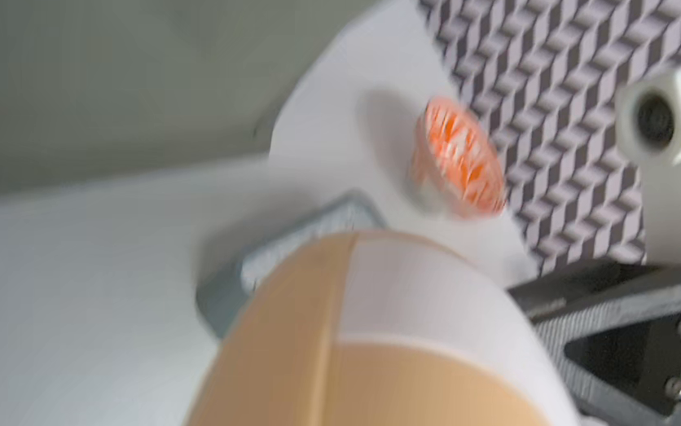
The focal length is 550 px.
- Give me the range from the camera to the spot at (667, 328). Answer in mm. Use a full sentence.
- The distance between the camera and the spot at (667, 328) comes out to 178 mm.
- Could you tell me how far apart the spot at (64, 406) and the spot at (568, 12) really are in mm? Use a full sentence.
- Measured point to point, the spot at (64, 406) and the spot at (568, 12) are 617 mm apart.
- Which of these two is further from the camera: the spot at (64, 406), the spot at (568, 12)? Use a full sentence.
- Of the spot at (64, 406) and the spot at (568, 12), the one sitting further away is the spot at (568, 12).
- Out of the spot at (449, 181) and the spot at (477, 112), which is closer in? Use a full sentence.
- Checking the spot at (449, 181) against the spot at (477, 112), the one with less depth is the spot at (449, 181).
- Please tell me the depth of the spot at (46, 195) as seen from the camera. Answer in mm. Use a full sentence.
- The range from the camera to the spot at (46, 195) is 310 mm.
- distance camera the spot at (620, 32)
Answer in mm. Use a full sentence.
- Seen from the camera, the spot at (620, 32) lies at a depth of 605 mm.
